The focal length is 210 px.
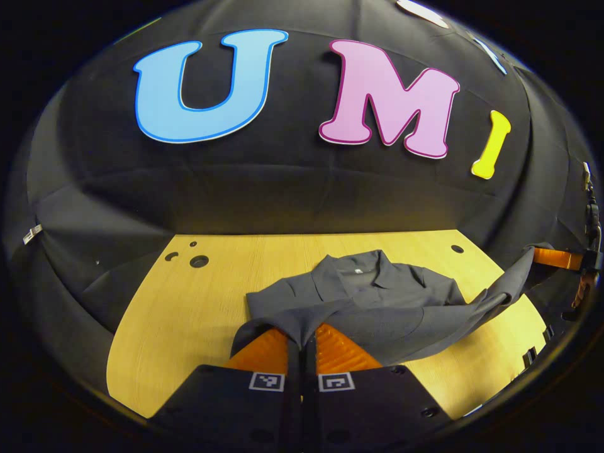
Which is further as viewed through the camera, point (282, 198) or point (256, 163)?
point (282, 198)

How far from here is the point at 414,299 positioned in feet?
1.253

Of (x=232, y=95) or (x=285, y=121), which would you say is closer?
(x=232, y=95)

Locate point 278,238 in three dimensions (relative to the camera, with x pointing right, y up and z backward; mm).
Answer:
(-70, -41, -594)

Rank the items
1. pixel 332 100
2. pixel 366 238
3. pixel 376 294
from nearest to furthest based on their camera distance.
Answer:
1. pixel 332 100
2. pixel 376 294
3. pixel 366 238

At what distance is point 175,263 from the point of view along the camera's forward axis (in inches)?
18.05

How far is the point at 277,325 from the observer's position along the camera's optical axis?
129 mm

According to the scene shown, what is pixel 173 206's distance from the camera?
18.24 inches

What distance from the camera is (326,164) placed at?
1.438ft

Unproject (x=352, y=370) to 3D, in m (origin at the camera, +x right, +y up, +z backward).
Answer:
(0.025, -0.080, -0.073)

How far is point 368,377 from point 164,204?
575mm

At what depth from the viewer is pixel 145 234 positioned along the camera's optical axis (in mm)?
501

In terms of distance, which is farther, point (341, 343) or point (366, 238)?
point (366, 238)

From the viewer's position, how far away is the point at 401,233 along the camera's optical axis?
0.643 m

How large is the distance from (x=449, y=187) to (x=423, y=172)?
14.1 cm

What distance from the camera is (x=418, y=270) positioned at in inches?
18.10

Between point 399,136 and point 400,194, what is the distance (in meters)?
0.197

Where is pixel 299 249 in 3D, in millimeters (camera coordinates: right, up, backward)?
(-8, -73, -557)

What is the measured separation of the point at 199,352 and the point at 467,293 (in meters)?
0.655

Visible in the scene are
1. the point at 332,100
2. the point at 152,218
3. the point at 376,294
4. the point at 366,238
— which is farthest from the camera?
the point at 366,238

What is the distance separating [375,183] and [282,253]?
1.071ft

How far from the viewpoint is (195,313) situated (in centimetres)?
32.7

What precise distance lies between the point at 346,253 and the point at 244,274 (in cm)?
28.2
